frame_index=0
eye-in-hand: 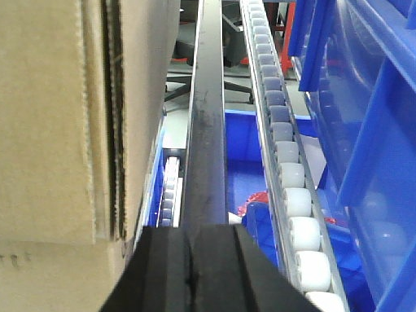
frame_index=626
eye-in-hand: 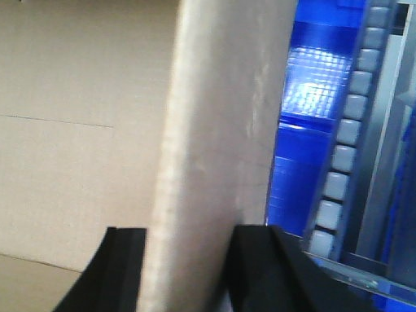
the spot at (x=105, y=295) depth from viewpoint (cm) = 8
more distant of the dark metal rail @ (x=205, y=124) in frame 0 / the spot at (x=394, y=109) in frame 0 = dark metal rail @ (x=205, y=124) in frame 0
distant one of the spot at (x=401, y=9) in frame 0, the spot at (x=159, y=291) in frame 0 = spot at (x=401, y=9) in frame 0
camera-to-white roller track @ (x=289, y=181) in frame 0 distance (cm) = 44
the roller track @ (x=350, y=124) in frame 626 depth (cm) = 51
